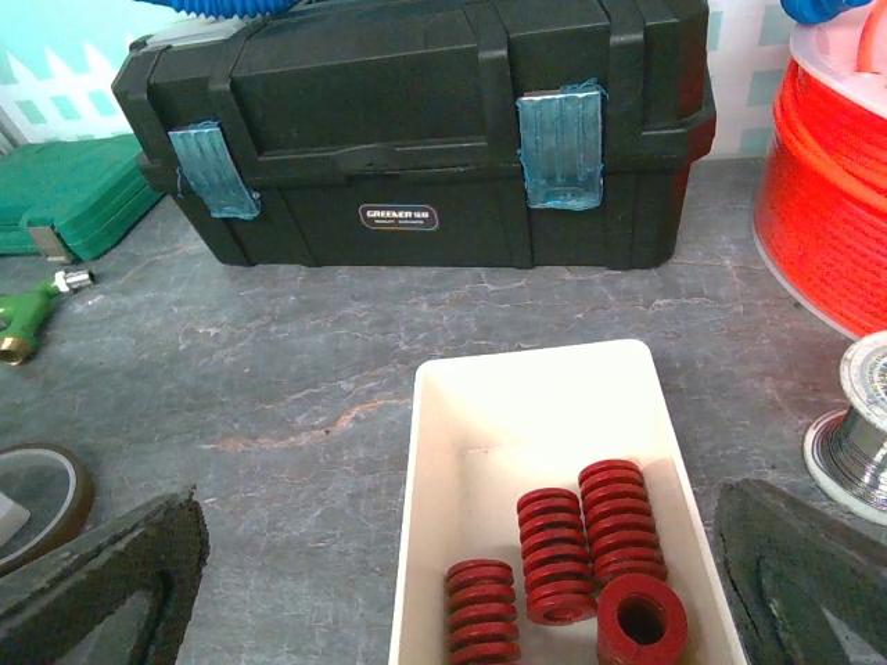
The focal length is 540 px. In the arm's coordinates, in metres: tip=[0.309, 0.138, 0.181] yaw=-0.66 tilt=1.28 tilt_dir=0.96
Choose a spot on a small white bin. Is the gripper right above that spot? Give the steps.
Small white bin: pixel (433, 473)
Going straight down, the gripper lands: below the picture
Gap right in the picture ≈ -0.028 m
Gap up in the picture ≈ 0.086 m
Picture right, in the arm's axes = (cos(yaw), sin(yaw)) = (cos(-0.66), sin(-0.66)) = (0.790, -0.613)
Picture up, in the arm's axes = (-sin(yaw), cos(yaw)) = (0.613, 0.790)
Move = gap right · picture right + gap up · picture up = -0.028 · (0.790, -0.613) + 0.086 · (0.613, 0.790) = (0.031, 0.085) m
Goal = tip + move = (0.309, 0.138) + (0.031, 0.085) = (0.340, 0.223) m
Distance to move = √(0.031² + 0.085²) = 0.090 m
Lined up (within 0.02 m)? 0.090 ≥ 0.02, so no
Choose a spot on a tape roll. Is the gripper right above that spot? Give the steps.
Tape roll: pixel (35, 491)
Going straight down, the gripper lands: below the picture
Gap right in the picture ≈ -0.309 m
Gap up in the picture ≈ 0.130 m
Picture right, in the arm's axes = (cos(yaw), sin(yaw)) = (cos(-0.66), sin(-0.66)) = (0.790, -0.613)
Picture up, in the arm's axes = (-sin(yaw), cos(yaw)) = (0.613, 0.790)
Move = gap right · picture right + gap up · picture up = -0.309 · (0.790, -0.613) + 0.130 · (0.613, 0.790) = (-0.164, 0.292) m
Goal = tip + move = (0.309, 0.138) + (-0.164, 0.292) = (0.145, 0.430) m
Distance to move = √((-0.164)² + 0.292²) = 0.335 m
Lined up (within 0.02 m)? 0.335 ≥ 0.02, so no
